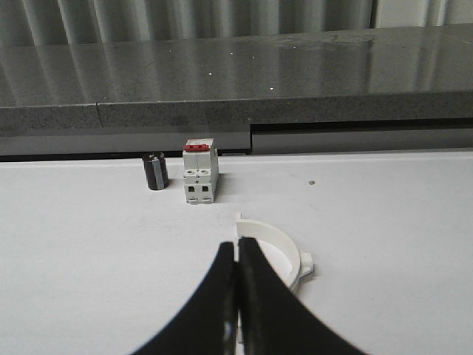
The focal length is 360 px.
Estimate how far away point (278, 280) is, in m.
0.09
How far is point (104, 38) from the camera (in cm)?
111.4
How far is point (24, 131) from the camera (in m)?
0.58
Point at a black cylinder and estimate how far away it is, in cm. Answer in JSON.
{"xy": [155, 171], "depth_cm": 49.3}
